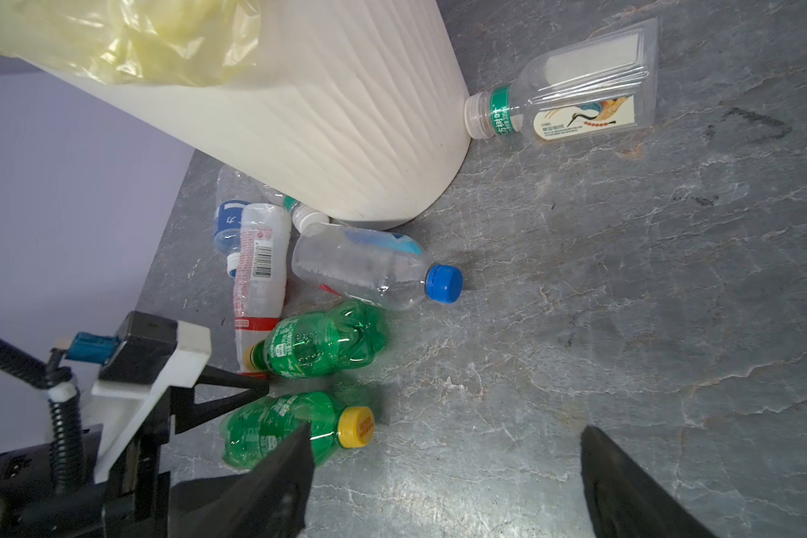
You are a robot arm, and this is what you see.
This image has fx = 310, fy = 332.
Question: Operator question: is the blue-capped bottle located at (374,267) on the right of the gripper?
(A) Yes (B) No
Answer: B

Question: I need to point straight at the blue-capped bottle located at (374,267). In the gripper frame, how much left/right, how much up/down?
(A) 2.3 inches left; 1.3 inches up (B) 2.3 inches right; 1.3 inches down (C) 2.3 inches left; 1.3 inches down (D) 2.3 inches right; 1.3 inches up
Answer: C

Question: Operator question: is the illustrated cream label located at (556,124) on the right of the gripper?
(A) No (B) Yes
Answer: B

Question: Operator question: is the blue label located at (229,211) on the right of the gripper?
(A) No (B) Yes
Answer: A

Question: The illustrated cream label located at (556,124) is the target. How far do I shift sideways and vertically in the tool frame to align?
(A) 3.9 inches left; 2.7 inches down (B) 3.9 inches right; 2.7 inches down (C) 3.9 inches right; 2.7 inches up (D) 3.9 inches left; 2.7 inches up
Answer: C

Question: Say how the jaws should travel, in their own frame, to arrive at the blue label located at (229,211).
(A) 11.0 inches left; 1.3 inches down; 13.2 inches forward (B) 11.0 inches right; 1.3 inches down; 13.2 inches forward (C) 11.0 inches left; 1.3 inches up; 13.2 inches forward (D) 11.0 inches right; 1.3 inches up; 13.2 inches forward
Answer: A

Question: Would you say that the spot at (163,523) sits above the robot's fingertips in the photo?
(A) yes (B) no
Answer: B

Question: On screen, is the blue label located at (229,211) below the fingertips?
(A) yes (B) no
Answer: B

